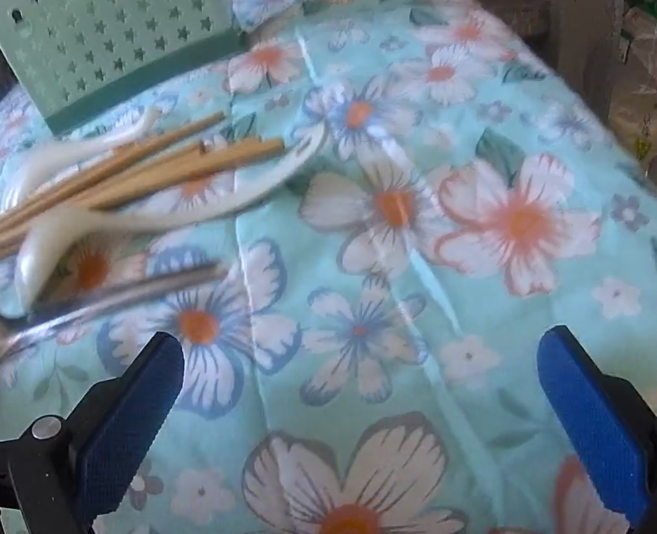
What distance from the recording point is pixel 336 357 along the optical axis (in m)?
0.13

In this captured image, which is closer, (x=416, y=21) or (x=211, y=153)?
(x=211, y=153)

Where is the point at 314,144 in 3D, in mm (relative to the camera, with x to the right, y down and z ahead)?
(-7, -56, 198)

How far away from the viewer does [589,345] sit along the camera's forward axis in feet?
0.39

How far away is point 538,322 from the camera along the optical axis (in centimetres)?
12.9

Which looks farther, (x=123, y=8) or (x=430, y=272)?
(x=123, y=8)

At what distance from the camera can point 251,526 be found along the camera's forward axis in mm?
102

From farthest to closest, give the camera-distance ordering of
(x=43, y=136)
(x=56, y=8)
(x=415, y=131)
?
1. (x=43, y=136)
2. (x=56, y=8)
3. (x=415, y=131)

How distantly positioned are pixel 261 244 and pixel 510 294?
0.303 ft

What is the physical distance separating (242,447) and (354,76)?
0.20 m

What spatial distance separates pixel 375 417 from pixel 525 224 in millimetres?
92

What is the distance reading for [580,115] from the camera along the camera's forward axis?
185mm

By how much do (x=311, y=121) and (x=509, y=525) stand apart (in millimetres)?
193

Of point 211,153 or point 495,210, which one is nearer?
point 495,210

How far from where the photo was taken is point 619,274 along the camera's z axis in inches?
5.19

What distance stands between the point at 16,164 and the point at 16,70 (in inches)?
3.04

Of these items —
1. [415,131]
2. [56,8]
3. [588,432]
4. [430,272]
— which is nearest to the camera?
[588,432]

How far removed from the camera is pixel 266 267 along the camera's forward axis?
162mm

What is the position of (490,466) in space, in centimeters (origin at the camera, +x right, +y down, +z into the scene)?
(4.1, 5.4, 10.2)

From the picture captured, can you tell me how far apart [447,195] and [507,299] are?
0.05 m

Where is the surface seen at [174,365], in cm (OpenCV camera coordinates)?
(-4.2, 2.7, 11.3)

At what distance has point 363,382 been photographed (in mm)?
126

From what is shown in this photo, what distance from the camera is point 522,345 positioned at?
124mm
